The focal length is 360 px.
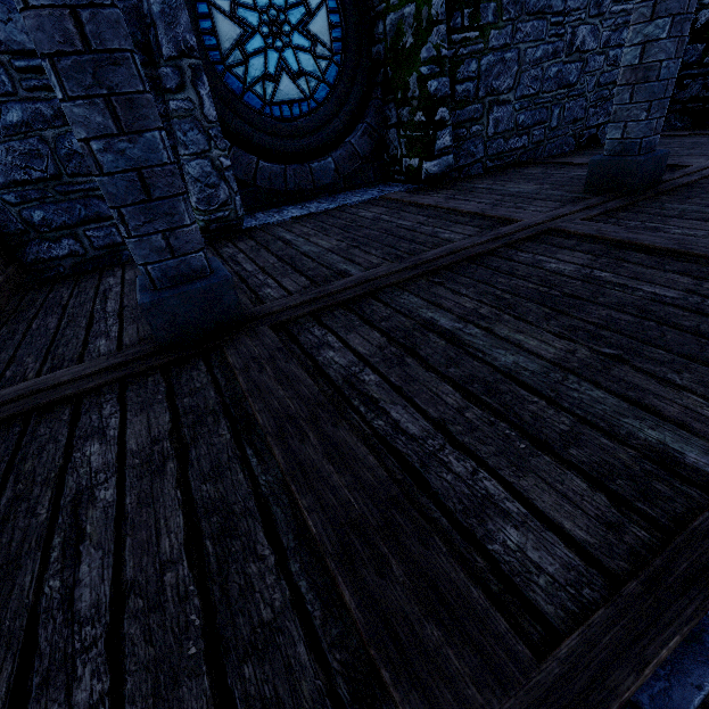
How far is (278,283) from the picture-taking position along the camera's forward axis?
3.04 m

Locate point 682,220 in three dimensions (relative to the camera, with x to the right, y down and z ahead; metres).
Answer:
(2.79, -1.14, 3.09)

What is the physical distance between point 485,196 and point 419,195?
924 mm

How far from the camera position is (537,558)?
100 centimetres

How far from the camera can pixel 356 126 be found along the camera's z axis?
236 inches

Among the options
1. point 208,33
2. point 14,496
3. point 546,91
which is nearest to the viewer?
point 14,496

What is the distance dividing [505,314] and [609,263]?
3.50ft

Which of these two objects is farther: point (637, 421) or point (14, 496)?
point (14, 496)

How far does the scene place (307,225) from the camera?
4.66m

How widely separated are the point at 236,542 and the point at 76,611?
46 centimetres

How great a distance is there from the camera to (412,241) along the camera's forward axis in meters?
3.51

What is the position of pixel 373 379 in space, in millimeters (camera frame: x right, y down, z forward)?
(95, 124, 1787)

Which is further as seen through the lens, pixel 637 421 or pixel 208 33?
pixel 208 33

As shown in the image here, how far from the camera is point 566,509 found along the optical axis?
43.6 inches

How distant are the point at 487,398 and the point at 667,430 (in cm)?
62

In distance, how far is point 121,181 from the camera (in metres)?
1.85

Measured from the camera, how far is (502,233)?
3253mm

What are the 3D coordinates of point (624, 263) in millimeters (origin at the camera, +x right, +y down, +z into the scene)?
(1875, -632, 2522)

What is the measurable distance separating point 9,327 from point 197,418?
98.6 inches

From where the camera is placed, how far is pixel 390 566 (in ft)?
3.30

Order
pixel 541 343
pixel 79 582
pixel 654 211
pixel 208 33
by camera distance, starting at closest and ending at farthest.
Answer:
pixel 79 582, pixel 541 343, pixel 654 211, pixel 208 33

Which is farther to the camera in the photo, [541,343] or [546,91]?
[546,91]

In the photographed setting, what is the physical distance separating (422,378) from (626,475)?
0.84 m
